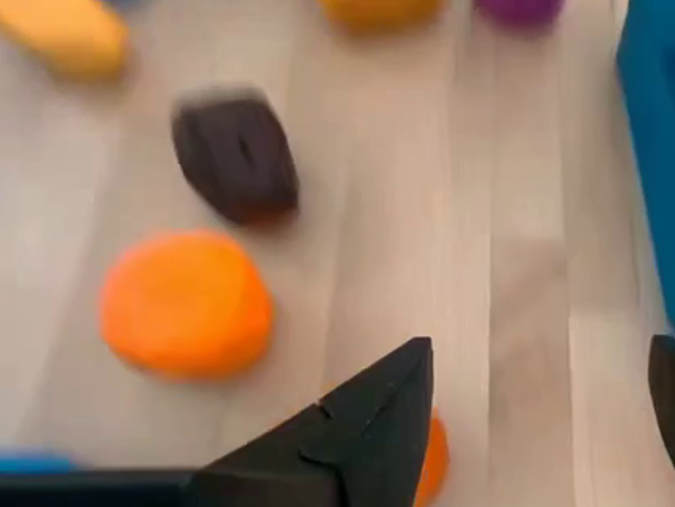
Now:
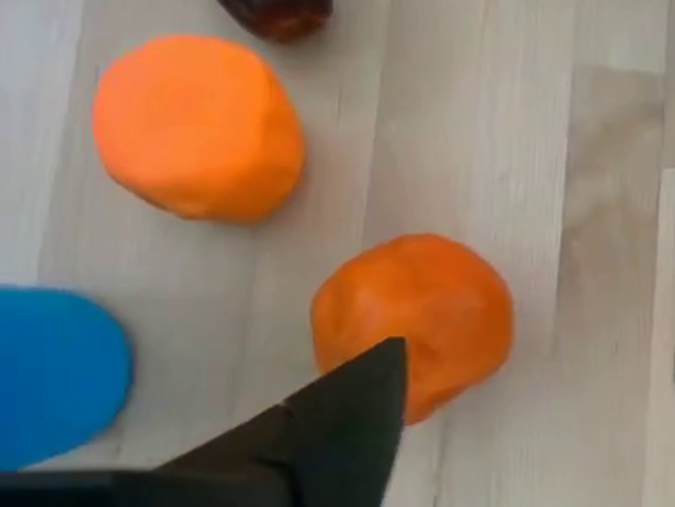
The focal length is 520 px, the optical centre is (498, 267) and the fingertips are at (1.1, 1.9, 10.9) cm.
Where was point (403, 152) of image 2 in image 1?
[356, 313]
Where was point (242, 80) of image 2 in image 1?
[226, 268]
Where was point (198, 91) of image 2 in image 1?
[190, 278]
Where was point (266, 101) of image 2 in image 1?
[244, 283]
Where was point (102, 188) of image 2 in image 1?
[93, 361]
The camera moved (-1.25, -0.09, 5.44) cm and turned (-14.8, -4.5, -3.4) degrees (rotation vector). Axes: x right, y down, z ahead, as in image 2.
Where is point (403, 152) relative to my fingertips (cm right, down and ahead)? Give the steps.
In image 1: (356, 313)
Lens distortion: small
Without the rotation = (356, 313) rotated by (14.8, 4.5, 3.4) degrees = (399, 171)
Parallax in y = 171 − 152 = 19 px
Pixels from centre = 171 − 267 = -96 px
Depth = (focal length × move down − pixels from centre × move ahead) / parallax = (520 × (-0.09) − (-96) × 5.44) / 19 = (-46.8 − (-522.24)) / 19 = 475.44 / 19 = 25.0 cm
Right of the camera = (x − centre x) × depth / focal length = (403 − 498) × 25.0 / 520 = -4.6 cm
Down from the camera = (y − centre y) × depth / focal length = (152 − 267) × 25.0 / 520 = -5.5 cm
From the fingertips = (right, down, depth) − fingertips = (-4.6, -5.5, 25.0) − (1.1, 1.9, 10.9) = (-5.7, -7.4, 14.1) cm
Between the fingers? no
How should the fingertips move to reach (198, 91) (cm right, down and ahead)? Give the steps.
In image 1: (190, 278)
Lens distortion: small
Without the rotation = (190, 278) rotated by (14.8, 4.5, 3.4) degrees = (238, 127)
Parallax in x = 238 − 198 = 40 px
Pixels from centre = 238 − 498 = -260 px
Depth = (focal length × move right − pixels from centre × move ahead) / parallax = (520 × (-1.25) − (-260) × 5.44) / 40 = (-650 − (-1414.4)) / 40 = 764.4 / 40 = 19.1 cm
Right of the camera ≈ -11.2 cm
Down from the camera ≈ -6.5 cm
From the fingertips = (right, down, depth) − fingertips = (-11.2, -6.5, 19.1) − (1.1, 1.9, 10.9) = (-12.3, -8.4, 8.2) cm
Between the fingers? no
